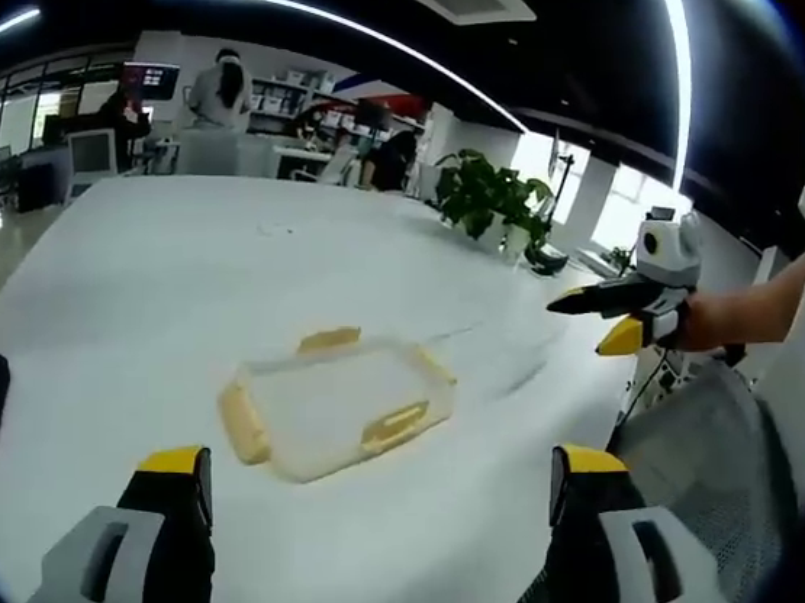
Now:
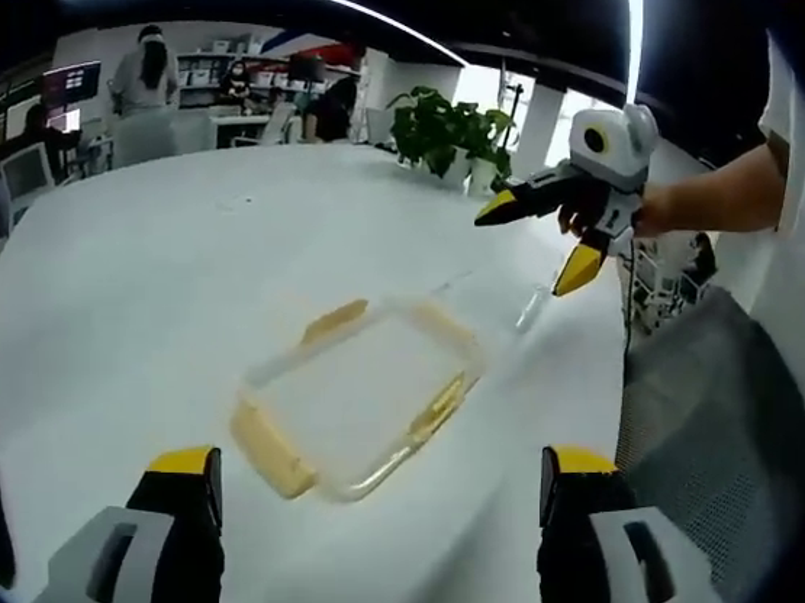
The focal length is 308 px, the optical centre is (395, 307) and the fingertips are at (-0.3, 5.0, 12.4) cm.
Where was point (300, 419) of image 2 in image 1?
[276, 408]
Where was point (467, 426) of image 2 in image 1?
[423, 452]
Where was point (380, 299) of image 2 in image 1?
[380, 334]
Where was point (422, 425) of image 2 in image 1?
[374, 437]
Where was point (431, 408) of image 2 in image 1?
[383, 421]
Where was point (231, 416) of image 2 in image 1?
[220, 391]
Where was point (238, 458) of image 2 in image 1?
[218, 425]
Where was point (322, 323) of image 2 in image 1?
[317, 339]
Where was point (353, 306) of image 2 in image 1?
[347, 331]
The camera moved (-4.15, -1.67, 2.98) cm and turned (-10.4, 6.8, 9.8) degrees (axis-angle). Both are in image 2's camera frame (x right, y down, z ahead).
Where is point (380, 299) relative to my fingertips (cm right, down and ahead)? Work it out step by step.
Match in image 1: (380, 334)
Lens distortion: small
With the camera's turn undone = (380, 334) rotated by (10.4, -6.8, -9.8) degrees = (343, 283)
Shift in x = 343 - 380 = -37 px
Pixels from centre = 343 - 395 = -52 px
Depth = (focal length × move right - pixels from centre × move ahead) / shift = (308 × (-4.15) - (-52) × 2.98) / (-37) = (-1278.2 - (-154.96)) / (-37) = -1123.24 / (-37) = 30.4 cm
Right of the camera = (x - centre x) × depth / focal length = (380 - 395) × 30.4 / 308 = -1.5 cm
Down from the camera = (y - centre y) × depth / focal length = (299 - 307) × 30.4 / 308 = -0.8 cm
Offset = (right, down, depth) - fingertips = (-1.5, -0.8, 30.4) - (-0.3, 5.0, 12.4) = (-1.2, -5.8, 18.0) cm
Between the fingers? no
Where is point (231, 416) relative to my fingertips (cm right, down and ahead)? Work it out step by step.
Match in image 1: (220, 391)
Lens distortion: large, but it mostly cancels out here
With the camera's turn undone = (220, 391) rotated by (10.4, -6.8, -9.8) degrees = (190, 370)
Shift in y = 370 - 416 = -46 px
Pixels from centre = 370 - 307 = 63 px
Depth = (focal length × move down - pixels from centre × move ahead) / shift = (308 × (-1.67) - 63 × 2.98) / (-46) = (-514.36 - 187.74) / (-46) = -702.1 / (-46) = 15.3 cm
Right of the camera ≈ -9.6 cm
Down from the camera ≈ 6.4 cm
Offset = (right, down, depth) - fingertips = (-9.6, 6.4, 15.3) - (-0.3, 5.0, 12.4) = (-9.3, 1.4, 2.9) cm
Between the fingers? no
